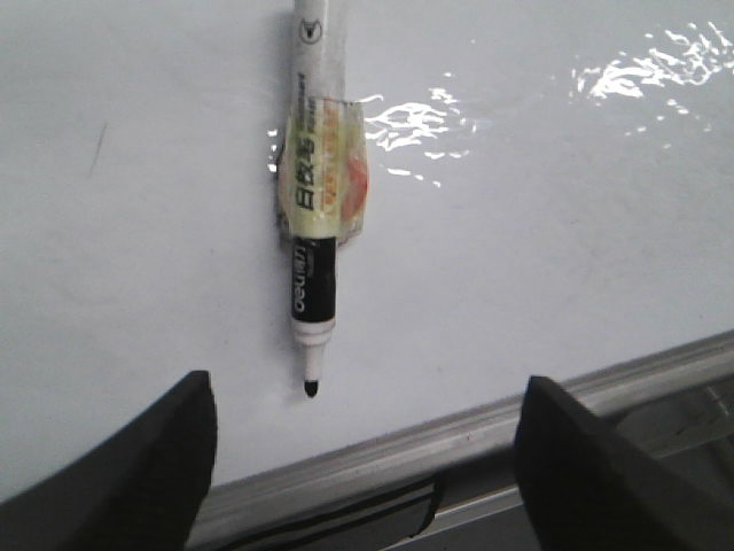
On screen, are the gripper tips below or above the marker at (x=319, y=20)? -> below
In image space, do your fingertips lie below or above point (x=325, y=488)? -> above
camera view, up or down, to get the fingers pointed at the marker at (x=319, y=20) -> up
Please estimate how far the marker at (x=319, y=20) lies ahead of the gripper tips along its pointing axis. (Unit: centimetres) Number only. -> 7.0
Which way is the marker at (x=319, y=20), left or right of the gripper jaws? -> left
